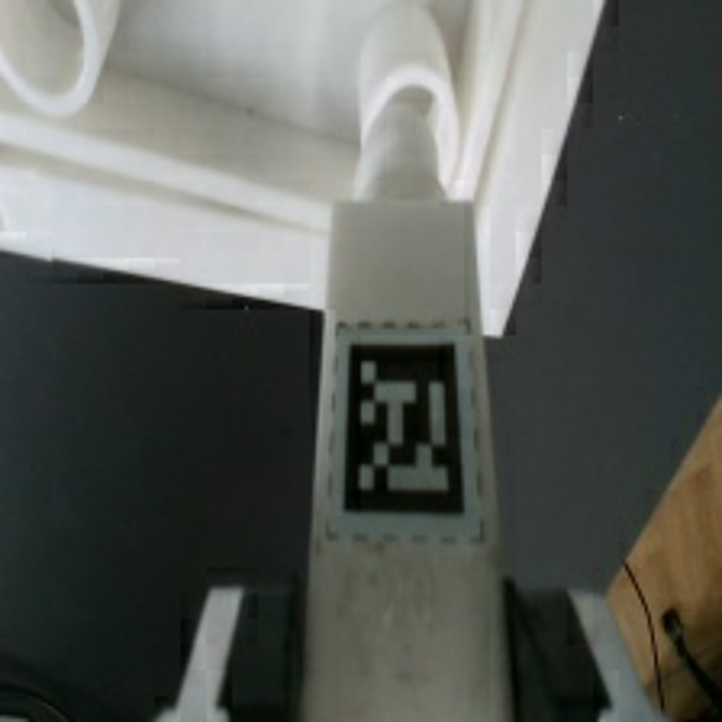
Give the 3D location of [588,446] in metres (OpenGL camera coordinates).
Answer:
(0.125, -0.029, -0.287)

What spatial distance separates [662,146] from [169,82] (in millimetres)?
195

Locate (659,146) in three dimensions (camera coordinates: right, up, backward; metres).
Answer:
(0.121, 0.048, -0.210)

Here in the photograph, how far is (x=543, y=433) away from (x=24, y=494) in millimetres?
283

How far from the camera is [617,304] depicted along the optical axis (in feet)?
0.80

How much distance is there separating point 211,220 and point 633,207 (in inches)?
6.93

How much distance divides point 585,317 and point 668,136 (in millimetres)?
58

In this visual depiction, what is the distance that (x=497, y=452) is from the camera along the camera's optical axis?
0.28 meters

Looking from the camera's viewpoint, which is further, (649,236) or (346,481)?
(649,236)

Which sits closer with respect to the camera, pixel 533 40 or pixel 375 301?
pixel 375 301

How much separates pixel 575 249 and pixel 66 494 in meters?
0.27

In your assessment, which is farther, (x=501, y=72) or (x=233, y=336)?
(x=233, y=336)

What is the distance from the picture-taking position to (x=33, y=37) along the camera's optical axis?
0.503 ft

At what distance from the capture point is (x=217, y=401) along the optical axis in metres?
0.26

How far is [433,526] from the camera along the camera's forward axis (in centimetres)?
7.4

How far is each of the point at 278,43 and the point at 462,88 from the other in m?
0.07

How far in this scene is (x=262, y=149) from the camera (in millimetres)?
185

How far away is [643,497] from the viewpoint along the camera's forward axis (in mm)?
310

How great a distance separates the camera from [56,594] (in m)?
0.32

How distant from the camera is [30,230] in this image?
175 mm

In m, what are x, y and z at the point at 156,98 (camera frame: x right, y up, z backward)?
(-0.075, 0.052, -0.183)

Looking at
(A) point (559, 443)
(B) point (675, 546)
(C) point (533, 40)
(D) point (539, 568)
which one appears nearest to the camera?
(C) point (533, 40)

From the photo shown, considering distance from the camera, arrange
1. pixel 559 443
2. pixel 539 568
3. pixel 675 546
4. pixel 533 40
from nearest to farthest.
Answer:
pixel 533 40 < pixel 559 443 < pixel 539 568 < pixel 675 546
